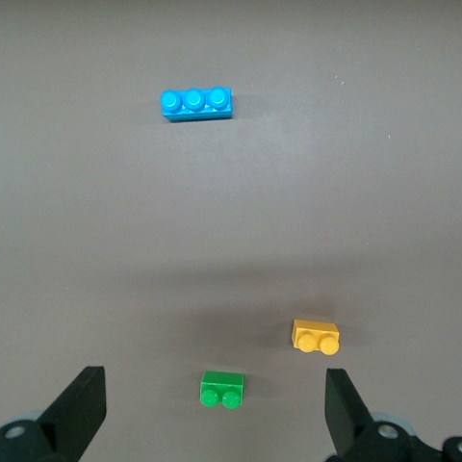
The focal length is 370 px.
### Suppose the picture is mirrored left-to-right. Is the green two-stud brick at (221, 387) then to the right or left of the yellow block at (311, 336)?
right

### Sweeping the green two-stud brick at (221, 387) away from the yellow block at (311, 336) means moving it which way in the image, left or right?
left

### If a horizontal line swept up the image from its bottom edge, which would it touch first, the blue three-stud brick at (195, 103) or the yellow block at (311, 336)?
the yellow block

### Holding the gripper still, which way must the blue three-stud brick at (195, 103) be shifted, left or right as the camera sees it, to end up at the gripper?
right

